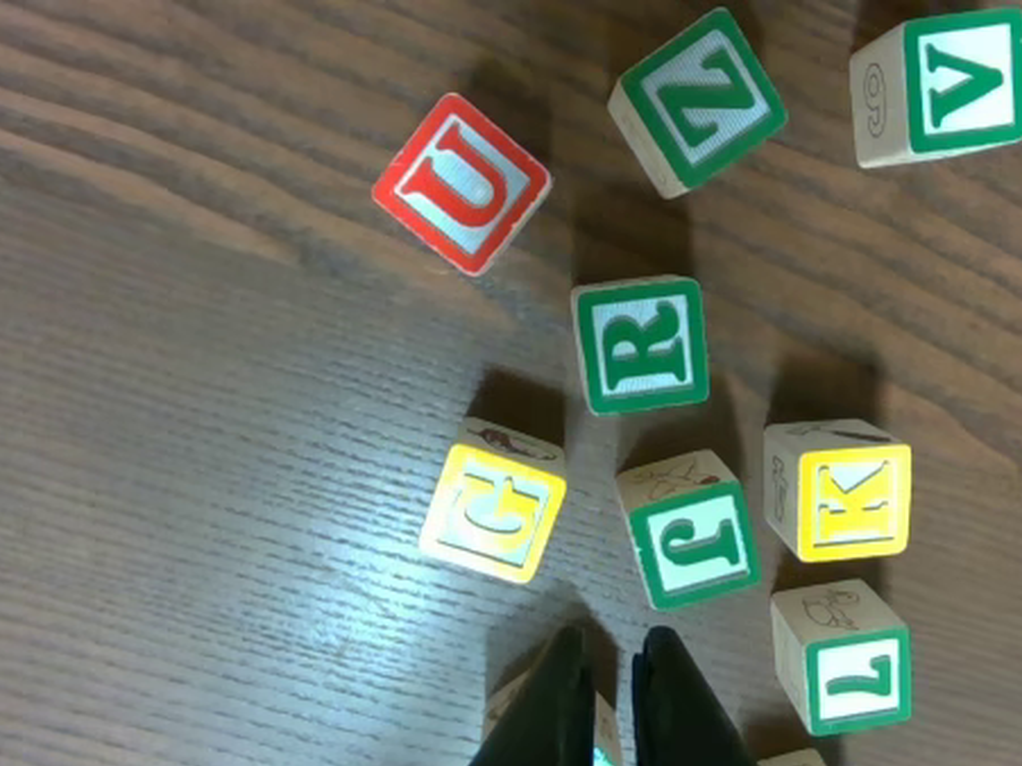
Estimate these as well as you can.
Q: Toward the yellow block at (499,497), does the cube at (937,75) need to move up or down in the image?
A: down
Q: Pick the yellow block at (499,497) as your reference: is the cube at (937,75) to the left or to the right in the frame?
A: right
Q: I need to know whether the yellow block at (499,497) is too wide for fingers that open to 4.9 centimetres. Is it? Return a boolean.
A: false
